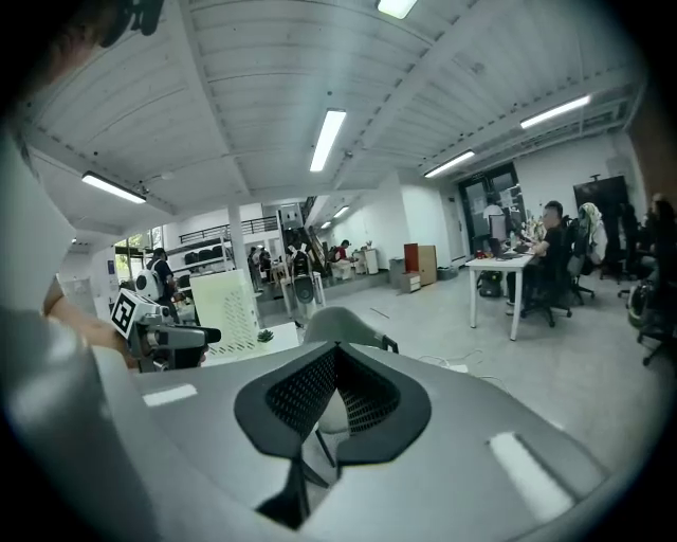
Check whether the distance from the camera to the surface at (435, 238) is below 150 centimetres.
No.
